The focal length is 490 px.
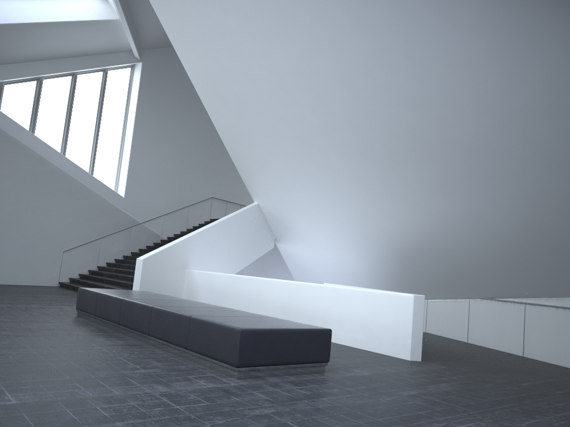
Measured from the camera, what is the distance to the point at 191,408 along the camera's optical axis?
430 centimetres

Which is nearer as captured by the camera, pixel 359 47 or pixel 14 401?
pixel 14 401

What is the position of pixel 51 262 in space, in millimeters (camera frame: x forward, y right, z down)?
(17767, -8404, 1773)

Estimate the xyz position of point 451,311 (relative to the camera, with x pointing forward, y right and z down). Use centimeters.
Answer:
(1270, 429, 253)

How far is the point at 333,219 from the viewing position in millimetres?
14460

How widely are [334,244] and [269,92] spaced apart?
18.9ft

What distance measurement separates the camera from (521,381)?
7.25 m

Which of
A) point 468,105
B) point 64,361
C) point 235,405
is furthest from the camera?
point 468,105

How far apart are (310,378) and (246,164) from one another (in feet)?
36.1

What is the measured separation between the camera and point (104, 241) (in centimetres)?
1958

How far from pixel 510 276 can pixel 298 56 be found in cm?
632

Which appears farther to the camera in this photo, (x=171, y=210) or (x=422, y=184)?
(x=171, y=210)

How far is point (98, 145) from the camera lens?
20.0 m

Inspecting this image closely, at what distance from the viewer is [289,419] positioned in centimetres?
425

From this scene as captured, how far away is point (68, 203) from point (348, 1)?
45.8ft

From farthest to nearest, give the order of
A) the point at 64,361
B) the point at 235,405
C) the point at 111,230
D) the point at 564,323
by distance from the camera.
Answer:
the point at 111,230, the point at 564,323, the point at 64,361, the point at 235,405

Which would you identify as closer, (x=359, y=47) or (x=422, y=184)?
(x=359, y=47)

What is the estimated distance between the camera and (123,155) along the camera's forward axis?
68.1 ft

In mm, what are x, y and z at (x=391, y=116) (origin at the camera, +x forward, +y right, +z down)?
(9391, 2017, -1848)

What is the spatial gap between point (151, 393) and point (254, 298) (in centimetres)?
710

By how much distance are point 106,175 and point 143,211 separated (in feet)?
7.03

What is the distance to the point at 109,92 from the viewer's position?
2041 centimetres

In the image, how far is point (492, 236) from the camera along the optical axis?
32.0ft
